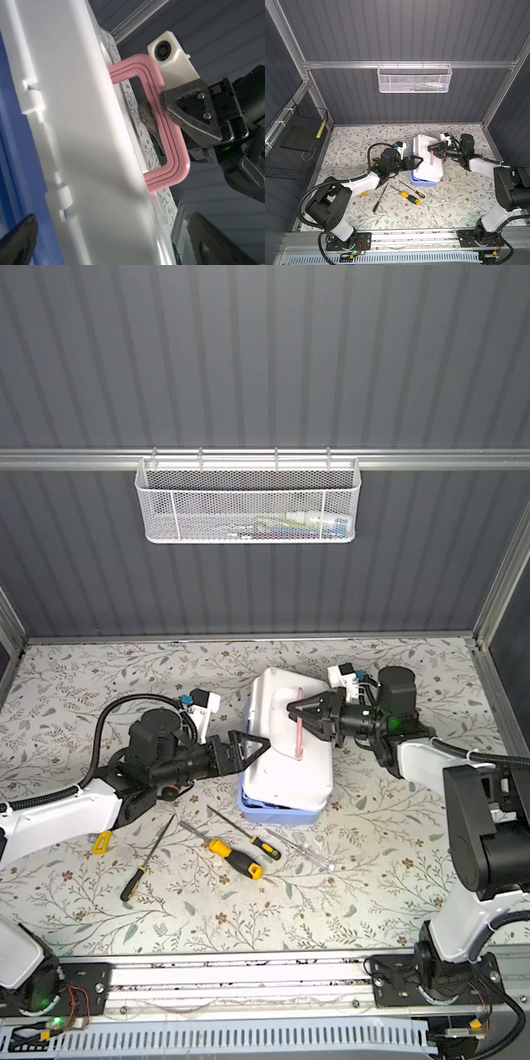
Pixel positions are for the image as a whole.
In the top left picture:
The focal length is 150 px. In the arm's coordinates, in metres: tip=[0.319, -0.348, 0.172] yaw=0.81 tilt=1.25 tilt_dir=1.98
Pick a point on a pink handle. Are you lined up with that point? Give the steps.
Pink handle: pixel (178, 148)
Spot straight below the gripper: (6, 235)
Error right in the image ≈ 0.043 m
Error up in the image ≈ 0.053 m
Image right, in the arm's axes = (cos(yaw), sin(yaw)) = (cos(0.81), sin(0.81)) = (0.689, 0.724)
Image up, in the arm's axes = (-sin(yaw), cos(yaw)) = (-0.724, 0.689)
Move = error right × image right + error up × image up = 0.043 × (0.689, 0.724) + 0.053 × (-0.724, 0.689) = (-0.009, 0.068) m
New position = tip + move = (0.319, -0.348) + (-0.009, 0.068) = (0.310, -0.280) m
Length of the move = √((-0.009)² + 0.068²) = 0.069 m
Lined up (within 0.02 m)? 0.069 ≥ 0.02, so no
